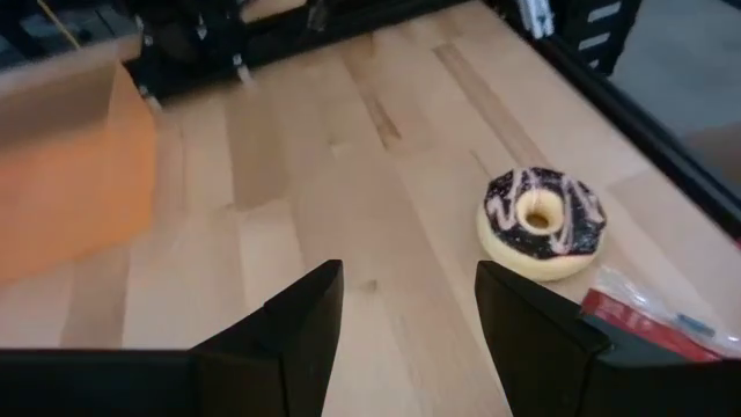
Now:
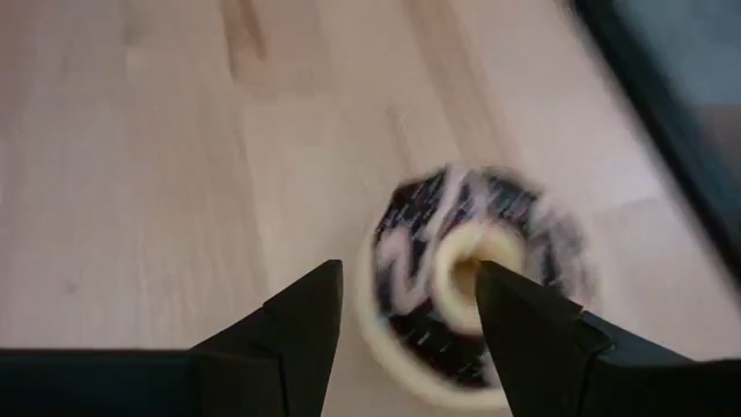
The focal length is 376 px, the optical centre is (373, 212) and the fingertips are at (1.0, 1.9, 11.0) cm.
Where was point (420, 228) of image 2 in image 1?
[506, 194]
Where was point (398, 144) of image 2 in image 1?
[481, 165]
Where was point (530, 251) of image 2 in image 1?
[565, 197]
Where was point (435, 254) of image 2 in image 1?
[516, 205]
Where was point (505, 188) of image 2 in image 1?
[545, 172]
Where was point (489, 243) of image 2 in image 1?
[543, 197]
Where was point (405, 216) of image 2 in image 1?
[497, 191]
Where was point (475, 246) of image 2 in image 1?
[536, 199]
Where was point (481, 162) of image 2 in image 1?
[529, 165]
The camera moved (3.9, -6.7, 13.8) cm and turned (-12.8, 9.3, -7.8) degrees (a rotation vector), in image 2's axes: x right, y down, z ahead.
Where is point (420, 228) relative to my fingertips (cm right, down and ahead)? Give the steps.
Same point in image 1: (506, 194)
Lens distortion: small
With the camera's turn undone = (506, 194) rotated by (12.8, -9.3, 7.8) degrees = (450, 124)
Disparity in y = 124 - 228 = -104 px
Pixels from centre = 124 - 212 = -88 px
Depth = (focal length * move down - pixels from centre * move ahead) / disparity = (376 * (-6.7) - (-88) * 13.8) / (-104) = (-2519.2 - (-1214.4)) / (-104) = -1304.8 / (-104) = 12.5 cm
Right of the camera = (x - centre x) * depth / focal length = (420 - 373) * 12.5 / 376 = 1.6 cm
Down from the camera = (y - centre y) * depth / focal length = (228 - 212) * 12.5 / 376 = 0.5 cm
From the fingertips = (right, down, depth) - fingertips = (1.6, 0.5, 12.5) - (1.0, 1.9, 11.0) = (0.6, -1.4, 1.5) cm
Between the fingers? no
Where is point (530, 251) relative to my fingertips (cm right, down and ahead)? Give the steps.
Same point in image 1: (565, 197)
Lens distortion: small
With the camera's turn undone = (565, 197) rotated by (12.8, -9.3, 7.8) degrees = (503, 136)
Disparity in y = 136 - 251 = -115 px
Pixels from centre = 136 - 212 = -76 px
Depth = (focal length * move down - pixels from centre * move ahead) / disparity = (376 * (-6.7) - (-76) * 13.8) / (-115) = (-2519.2 - (-1048.8)) / (-115) = -1470.4 / (-115) = 12.8 cm
Right of the camera = (x - centre x) * depth / focal length = (530 - 373) * 12.8 / 376 = 5.3 cm
Down from the camera = (y - centre y) * depth / focal length = (251 - 212) * 12.8 / 376 = 1.3 cm
From the fingertips = (right, down, depth) - fingertips = (5.3, 1.3, 12.8) - (1.0, 1.9, 11.0) = (4.3, -0.6, 1.8) cm
Between the fingers? no
